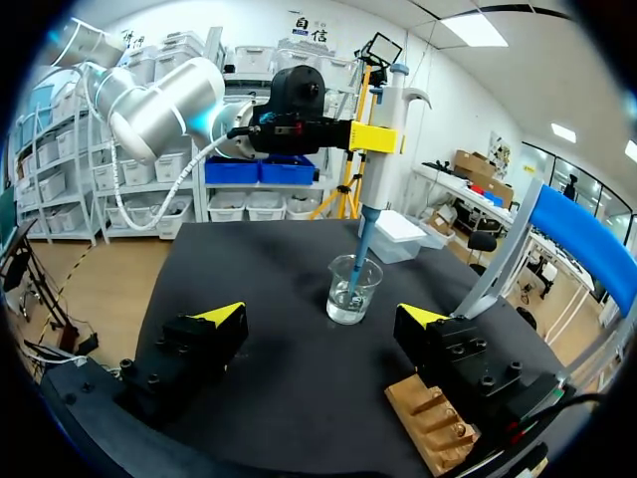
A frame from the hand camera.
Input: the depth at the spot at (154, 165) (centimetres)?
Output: 126.7 cm
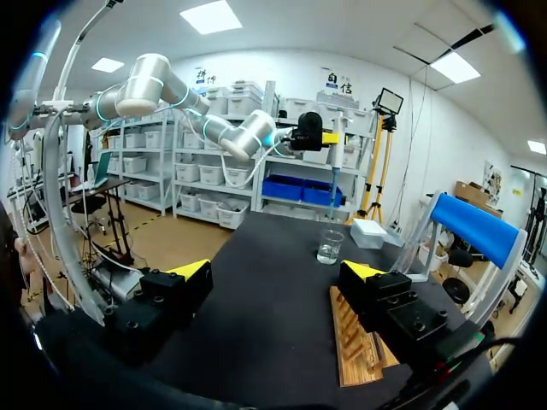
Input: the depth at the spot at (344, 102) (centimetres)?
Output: 204.8 cm
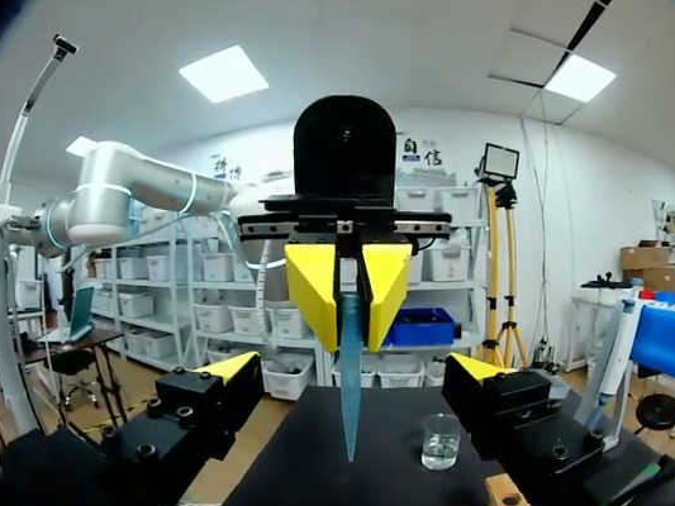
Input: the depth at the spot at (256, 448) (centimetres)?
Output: 123.3 cm
